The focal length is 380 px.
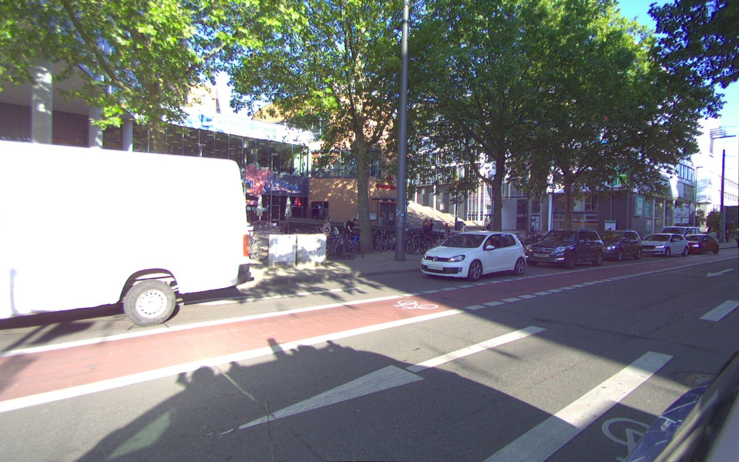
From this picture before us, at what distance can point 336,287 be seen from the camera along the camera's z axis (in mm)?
9471

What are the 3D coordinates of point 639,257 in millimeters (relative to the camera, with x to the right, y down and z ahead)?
(15446, 1664, 21430)

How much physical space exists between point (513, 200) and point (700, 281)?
226 ft

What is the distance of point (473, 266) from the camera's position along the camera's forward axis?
1108 cm

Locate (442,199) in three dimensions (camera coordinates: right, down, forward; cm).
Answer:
(1607, -546, 7909)

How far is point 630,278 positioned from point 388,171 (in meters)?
10.7

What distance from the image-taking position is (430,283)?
410 inches

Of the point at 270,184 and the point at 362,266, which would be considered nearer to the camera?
the point at 362,266

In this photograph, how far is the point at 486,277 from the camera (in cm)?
1182

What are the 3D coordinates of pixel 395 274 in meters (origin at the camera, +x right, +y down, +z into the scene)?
(0.98, 1.45, 12.14)

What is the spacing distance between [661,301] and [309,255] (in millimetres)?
9329

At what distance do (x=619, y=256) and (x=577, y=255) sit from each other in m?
6.41

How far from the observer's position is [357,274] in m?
11.8

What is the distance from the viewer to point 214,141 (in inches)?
1563

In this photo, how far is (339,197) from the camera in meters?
45.2

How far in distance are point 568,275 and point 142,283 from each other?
12039 mm

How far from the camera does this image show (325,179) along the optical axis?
45617 millimetres

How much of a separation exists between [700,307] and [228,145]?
47.7 metres

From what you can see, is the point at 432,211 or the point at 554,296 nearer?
the point at 554,296

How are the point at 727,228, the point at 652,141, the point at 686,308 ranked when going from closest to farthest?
the point at 686,308, the point at 652,141, the point at 727,228

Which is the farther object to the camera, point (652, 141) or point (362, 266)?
point (652, 141)

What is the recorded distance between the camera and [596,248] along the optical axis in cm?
1647

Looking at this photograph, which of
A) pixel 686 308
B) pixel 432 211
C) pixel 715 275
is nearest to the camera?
pixel 686 308
